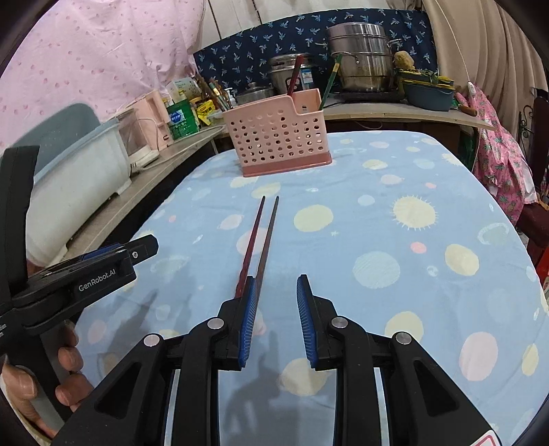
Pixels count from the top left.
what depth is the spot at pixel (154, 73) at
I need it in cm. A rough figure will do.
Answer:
About 75 cm
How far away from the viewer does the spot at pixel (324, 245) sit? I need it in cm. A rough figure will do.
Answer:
About 24 cm
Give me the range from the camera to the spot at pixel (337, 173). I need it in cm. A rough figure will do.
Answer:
About 35 cm
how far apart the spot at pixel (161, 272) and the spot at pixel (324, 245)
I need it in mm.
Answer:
About 228 mm
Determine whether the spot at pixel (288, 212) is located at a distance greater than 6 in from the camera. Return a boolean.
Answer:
True
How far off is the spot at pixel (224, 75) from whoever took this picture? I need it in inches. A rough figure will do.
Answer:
About 42 in
